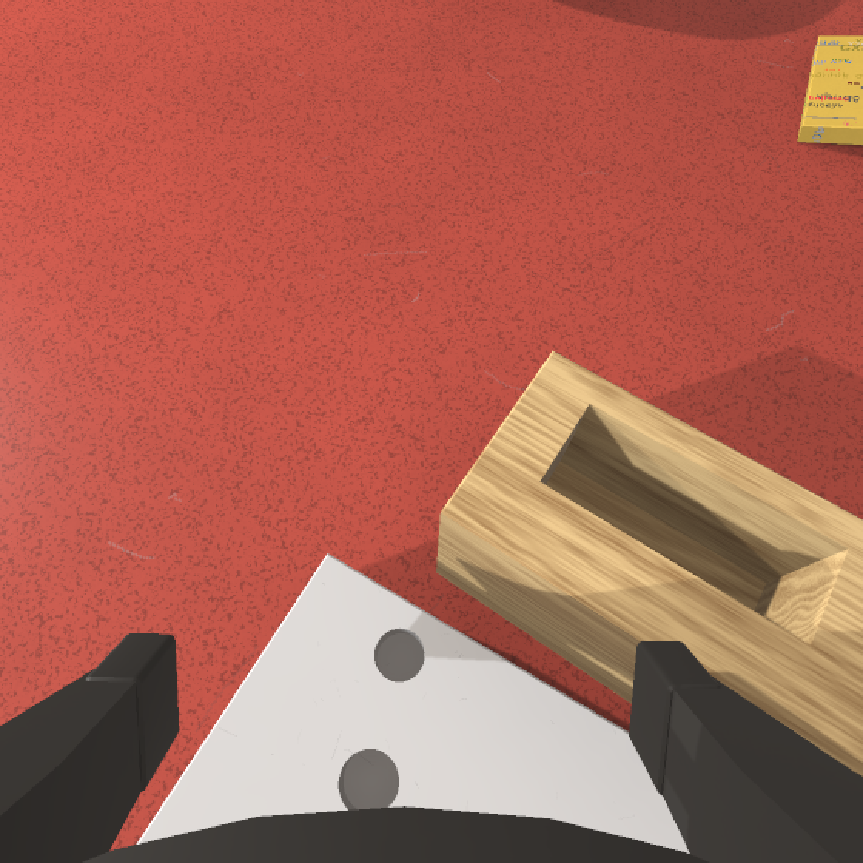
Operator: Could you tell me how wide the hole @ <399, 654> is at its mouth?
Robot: 1.1 centimeters
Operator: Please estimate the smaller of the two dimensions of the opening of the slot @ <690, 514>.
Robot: 2.2 centimeters
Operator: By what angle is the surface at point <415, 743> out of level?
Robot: 0 deg
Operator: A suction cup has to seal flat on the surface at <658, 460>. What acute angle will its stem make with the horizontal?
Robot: 0 deg
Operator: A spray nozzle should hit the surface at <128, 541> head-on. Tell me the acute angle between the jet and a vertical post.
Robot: 0 deg
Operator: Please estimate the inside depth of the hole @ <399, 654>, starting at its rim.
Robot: 0.8 centimeters
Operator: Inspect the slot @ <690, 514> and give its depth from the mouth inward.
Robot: 3.3 centimeters
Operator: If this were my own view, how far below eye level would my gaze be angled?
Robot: 65 deg
